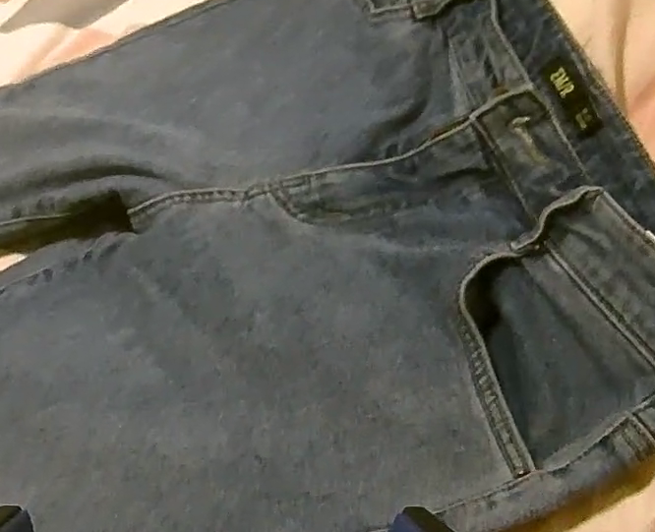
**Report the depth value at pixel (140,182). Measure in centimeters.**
42.0 cm

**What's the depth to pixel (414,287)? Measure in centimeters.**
32.6 cm

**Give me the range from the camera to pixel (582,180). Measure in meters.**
0.332 m

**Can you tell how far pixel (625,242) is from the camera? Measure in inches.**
11.5 in

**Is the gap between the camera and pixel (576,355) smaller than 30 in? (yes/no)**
Yes

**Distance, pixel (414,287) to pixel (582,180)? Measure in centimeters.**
9.7 cm

